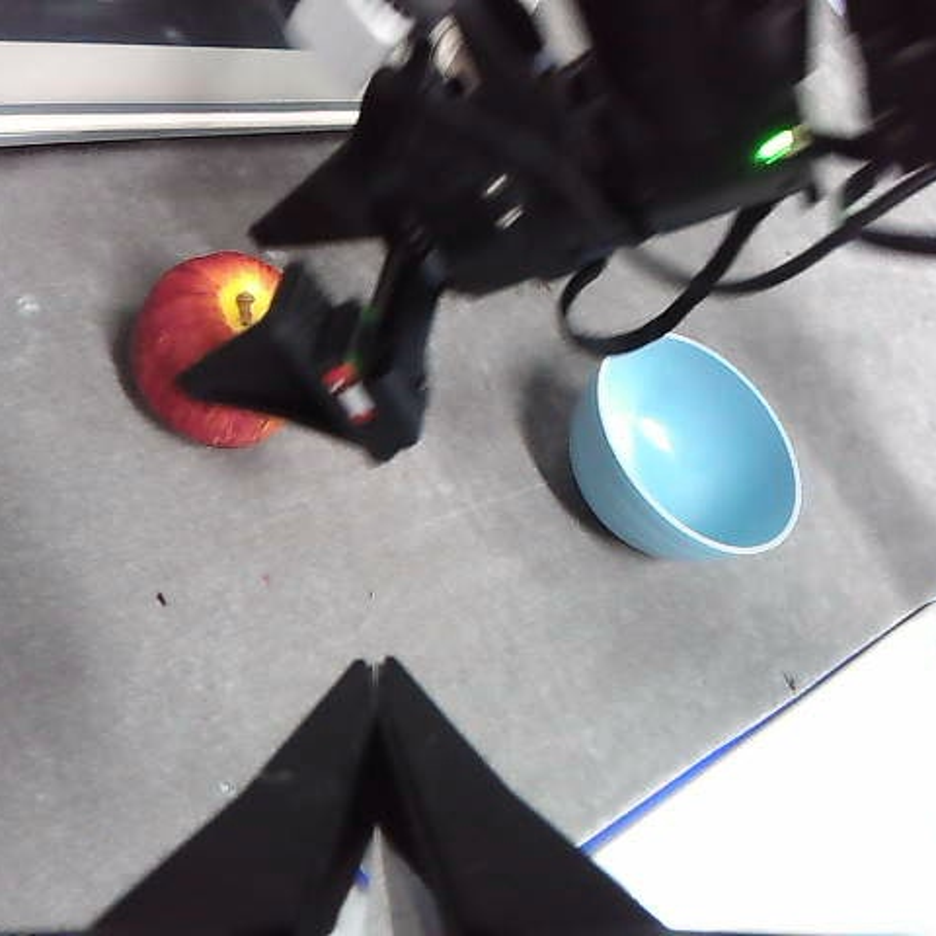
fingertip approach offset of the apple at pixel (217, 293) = 0.239 meters.
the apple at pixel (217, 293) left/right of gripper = Left.
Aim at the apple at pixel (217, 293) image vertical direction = Up.
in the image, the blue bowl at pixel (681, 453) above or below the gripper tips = Above.
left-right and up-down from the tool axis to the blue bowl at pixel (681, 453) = 0.166 meters right, 0.091 meters down.
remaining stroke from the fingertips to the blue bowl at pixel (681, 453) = 0.355 meters.
